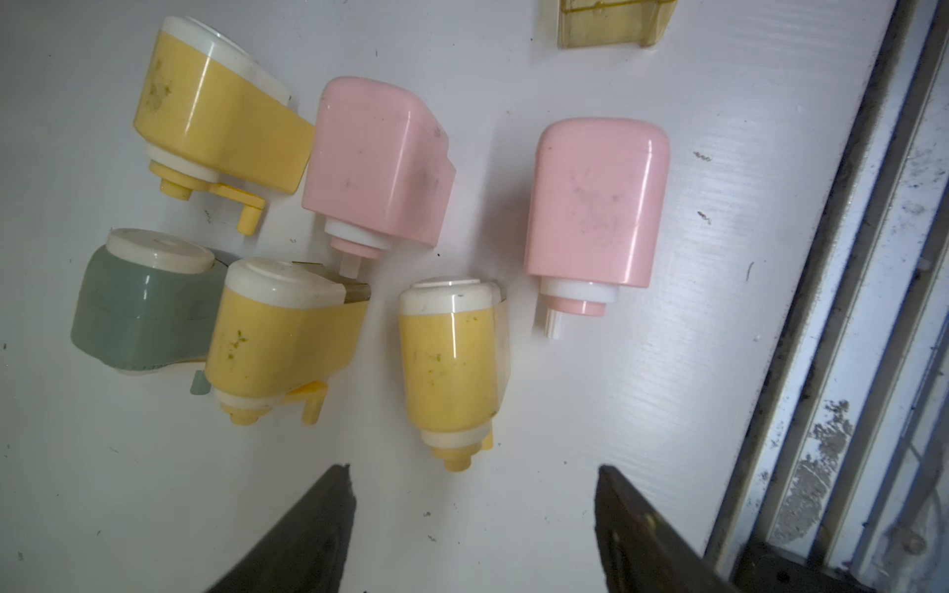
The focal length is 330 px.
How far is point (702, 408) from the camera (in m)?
0.198
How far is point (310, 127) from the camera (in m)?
0.231
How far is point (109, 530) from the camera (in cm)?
29.7
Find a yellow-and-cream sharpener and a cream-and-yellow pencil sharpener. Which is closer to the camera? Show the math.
Yellow-and-cream sharpener: at (452, 312), depth: about 14.2 cm
Cream-and-yellow pencil sharpener: at (215, 120), depth: about 17.8 cm
Depths: 14.2 < 17.8
Answer: yellow-and-cream sharpener
